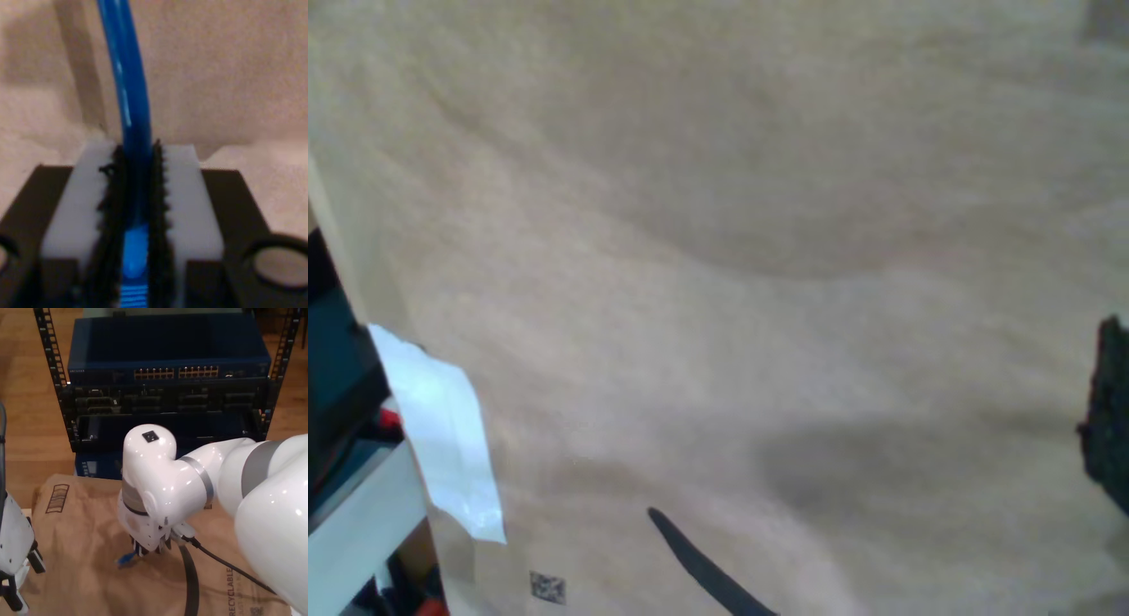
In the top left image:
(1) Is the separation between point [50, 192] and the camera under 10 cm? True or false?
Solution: true
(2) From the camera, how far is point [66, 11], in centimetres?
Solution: 9.5 cm
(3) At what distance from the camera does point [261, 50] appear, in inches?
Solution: 3.8 in
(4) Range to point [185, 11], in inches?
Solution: 3.7 in
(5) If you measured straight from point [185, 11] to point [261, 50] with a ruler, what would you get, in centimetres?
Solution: 2.1 cm
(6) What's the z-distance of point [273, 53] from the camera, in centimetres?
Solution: 9.8 cm
